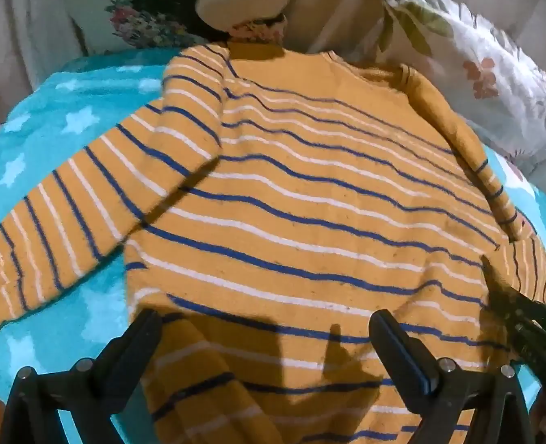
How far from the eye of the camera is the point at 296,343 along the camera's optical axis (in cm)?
13.3

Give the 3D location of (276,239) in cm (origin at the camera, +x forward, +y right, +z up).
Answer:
(16.4, 0.3, -1.1)

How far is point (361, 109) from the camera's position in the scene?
0.252m

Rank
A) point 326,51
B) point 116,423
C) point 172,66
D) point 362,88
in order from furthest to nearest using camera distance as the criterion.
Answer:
point 326,51, point 362,88, point 172,66, point 116,423

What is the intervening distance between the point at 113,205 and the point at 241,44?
28.9 centimetres

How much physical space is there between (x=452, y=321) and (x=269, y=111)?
244 mm

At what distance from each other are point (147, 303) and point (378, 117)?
0.283m

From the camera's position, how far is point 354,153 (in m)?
0.216

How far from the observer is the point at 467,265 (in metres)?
0.183

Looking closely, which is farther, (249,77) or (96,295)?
(249,77)

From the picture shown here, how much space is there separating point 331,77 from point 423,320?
0.922 feet

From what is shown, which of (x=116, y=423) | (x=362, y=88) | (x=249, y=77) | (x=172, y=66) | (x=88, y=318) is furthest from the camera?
(x=362, y=88)

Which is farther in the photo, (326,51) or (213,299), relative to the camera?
(326,51)

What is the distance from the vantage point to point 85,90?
0.743 ft

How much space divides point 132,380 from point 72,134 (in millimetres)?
254

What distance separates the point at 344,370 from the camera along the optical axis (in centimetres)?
12.7

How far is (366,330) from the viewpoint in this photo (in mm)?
142

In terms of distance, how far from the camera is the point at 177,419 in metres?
0.088

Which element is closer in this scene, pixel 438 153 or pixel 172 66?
pixel 172 66

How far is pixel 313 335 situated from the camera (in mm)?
137

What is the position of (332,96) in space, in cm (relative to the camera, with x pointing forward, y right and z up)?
(25.0, 6.7, 14.1)

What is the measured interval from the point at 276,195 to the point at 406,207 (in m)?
0.116

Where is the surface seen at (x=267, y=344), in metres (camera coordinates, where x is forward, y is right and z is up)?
(0.130, -0.003, -0.070)
